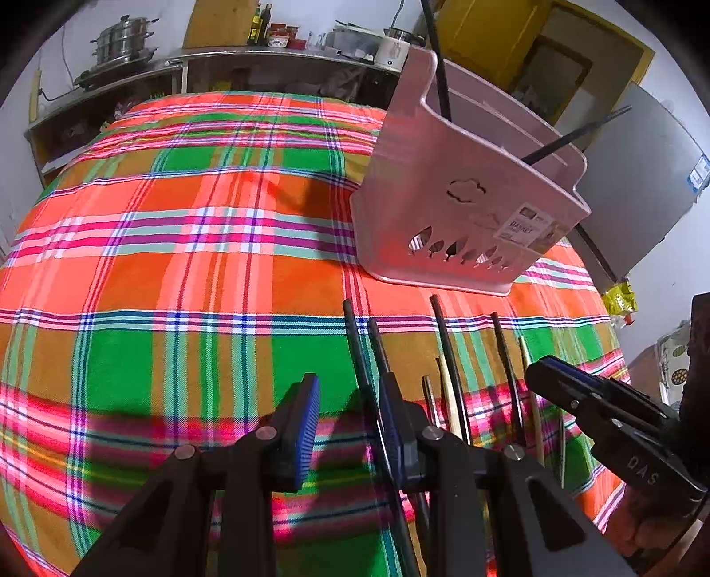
The point at 223,482 lies at roughly 0.062 m from the camera.
The point at 395,536 lies at roughly 0.100 m from the camera.
The point at 313,541 lies at roughly 0.091 m from the camera.
The point at 344,92 lies at roughly 1.203 m from the camera.
The point at 501,122 lies at roughly 0.122 m from the camera.
The point at 268,392 lies at roughly 0.123 m from the camera.
